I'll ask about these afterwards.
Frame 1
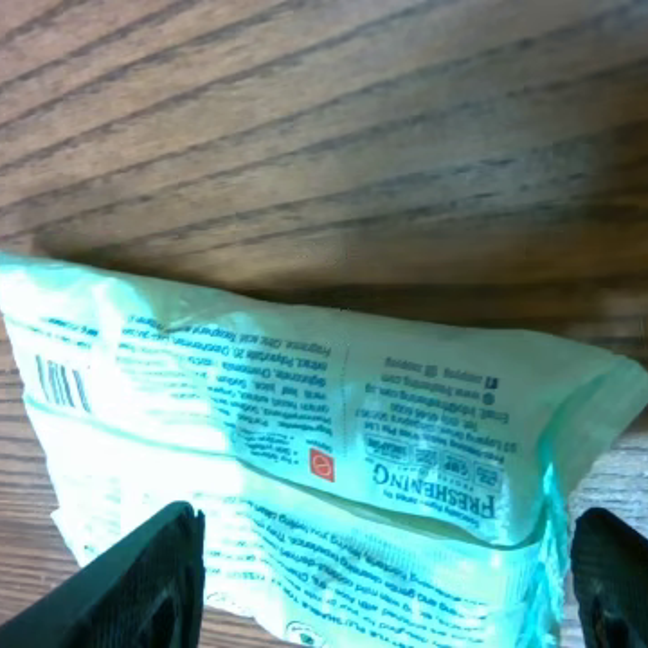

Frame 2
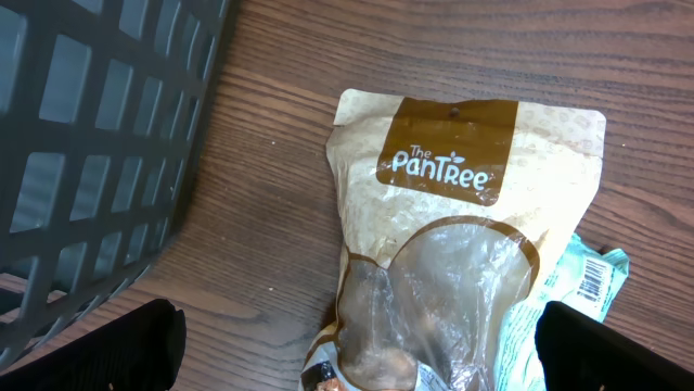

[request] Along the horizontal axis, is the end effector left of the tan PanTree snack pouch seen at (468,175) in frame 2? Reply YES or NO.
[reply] YES
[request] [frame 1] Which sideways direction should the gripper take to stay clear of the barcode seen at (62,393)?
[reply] Right
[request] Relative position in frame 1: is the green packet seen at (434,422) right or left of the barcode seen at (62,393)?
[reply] Right
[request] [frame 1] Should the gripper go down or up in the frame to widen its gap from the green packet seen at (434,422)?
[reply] Down
